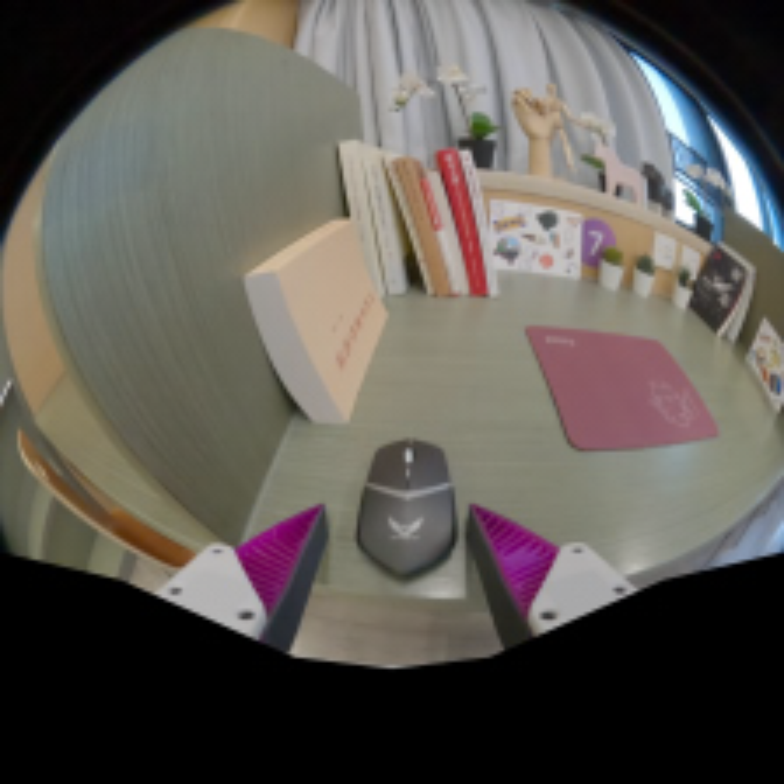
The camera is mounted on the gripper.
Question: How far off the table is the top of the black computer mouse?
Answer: 3 centimetres

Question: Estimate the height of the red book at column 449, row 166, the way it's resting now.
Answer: 22 centimetres

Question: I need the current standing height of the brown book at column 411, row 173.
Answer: 22 centimetres

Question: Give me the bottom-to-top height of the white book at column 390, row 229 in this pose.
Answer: 23 centimetres

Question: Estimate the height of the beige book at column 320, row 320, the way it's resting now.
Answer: 15 centimetres

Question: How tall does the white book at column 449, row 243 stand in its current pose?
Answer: 20 centimetres

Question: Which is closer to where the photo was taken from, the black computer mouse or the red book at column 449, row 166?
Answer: the black computer mouse

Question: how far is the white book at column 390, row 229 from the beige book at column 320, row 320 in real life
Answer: 26 centimetres

